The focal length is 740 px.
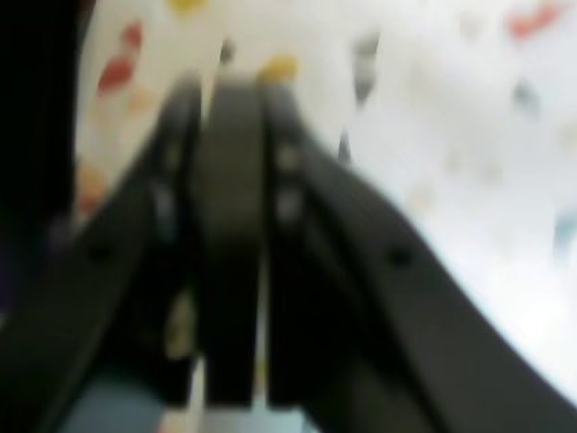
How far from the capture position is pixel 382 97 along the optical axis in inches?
7.69

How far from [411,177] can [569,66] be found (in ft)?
0.155

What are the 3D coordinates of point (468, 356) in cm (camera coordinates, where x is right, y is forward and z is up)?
(1.7, 7.0, -1.3)

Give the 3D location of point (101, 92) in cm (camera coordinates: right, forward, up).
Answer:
(-5.3, 20.3, 3.5)

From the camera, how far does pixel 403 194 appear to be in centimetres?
19.8

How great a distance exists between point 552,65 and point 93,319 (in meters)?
0.152

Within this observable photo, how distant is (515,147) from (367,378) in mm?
129

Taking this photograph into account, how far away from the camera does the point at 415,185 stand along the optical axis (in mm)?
197

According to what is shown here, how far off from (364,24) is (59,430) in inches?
6.04

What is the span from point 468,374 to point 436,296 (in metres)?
0.011

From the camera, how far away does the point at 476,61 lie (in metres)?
0.191

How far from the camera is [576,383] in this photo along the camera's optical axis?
0.650 ft

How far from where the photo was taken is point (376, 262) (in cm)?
8.2

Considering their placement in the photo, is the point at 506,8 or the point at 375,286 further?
the point at 506,8

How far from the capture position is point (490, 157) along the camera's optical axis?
19.4 centimetres

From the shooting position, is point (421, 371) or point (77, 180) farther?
point (77, 180)

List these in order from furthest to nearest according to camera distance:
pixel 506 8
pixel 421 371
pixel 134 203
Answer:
pixel 506 8 > pixel 134 203 > pixel 421 371

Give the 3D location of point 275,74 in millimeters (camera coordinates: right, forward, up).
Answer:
(-4, 197, 38)

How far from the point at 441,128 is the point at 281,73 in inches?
1.75

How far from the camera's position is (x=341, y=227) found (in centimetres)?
8.8

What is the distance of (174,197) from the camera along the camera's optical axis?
93 mm

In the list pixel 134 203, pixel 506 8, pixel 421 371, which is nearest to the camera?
pixel 421 371
